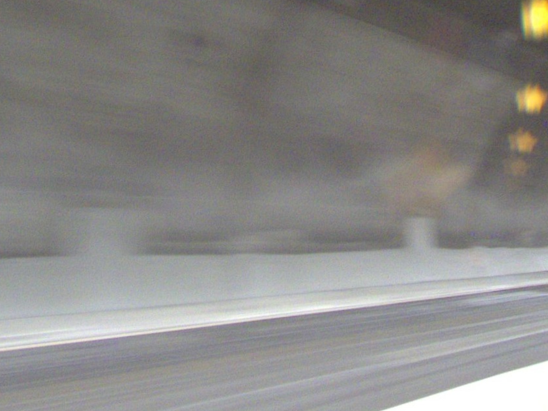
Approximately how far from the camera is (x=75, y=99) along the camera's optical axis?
9980 mm

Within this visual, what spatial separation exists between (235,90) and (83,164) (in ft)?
11.0

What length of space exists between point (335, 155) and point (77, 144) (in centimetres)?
662

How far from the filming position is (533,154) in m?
22.1

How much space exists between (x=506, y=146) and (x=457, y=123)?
3.38 m

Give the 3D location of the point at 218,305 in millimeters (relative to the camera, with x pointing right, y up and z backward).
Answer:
(-995, -1697, -11336)

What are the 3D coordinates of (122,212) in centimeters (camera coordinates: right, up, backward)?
(-261, -11, -1091)

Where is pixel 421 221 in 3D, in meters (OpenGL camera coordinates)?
(3.90, -0.44, -17.87)

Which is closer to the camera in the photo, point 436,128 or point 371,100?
point 371,100

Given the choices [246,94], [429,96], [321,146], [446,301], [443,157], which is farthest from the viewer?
[443,157]

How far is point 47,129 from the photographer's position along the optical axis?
9769 mm

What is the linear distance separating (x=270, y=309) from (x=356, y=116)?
558 cm

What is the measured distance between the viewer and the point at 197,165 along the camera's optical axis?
12.1m

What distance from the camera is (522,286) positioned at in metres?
17.5

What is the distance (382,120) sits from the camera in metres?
15.7

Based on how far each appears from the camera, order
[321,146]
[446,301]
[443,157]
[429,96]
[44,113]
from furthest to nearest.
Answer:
[443,157] → [429,96] → [321,146] → [446,301] → [44,113]

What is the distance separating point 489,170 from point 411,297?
736 centimetres

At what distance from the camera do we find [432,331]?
964cm

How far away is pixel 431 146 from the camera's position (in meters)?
17.7

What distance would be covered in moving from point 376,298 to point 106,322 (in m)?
6.33

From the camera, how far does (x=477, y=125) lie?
1866 centimetres

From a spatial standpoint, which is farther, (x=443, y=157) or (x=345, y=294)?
(x=443, y=157)
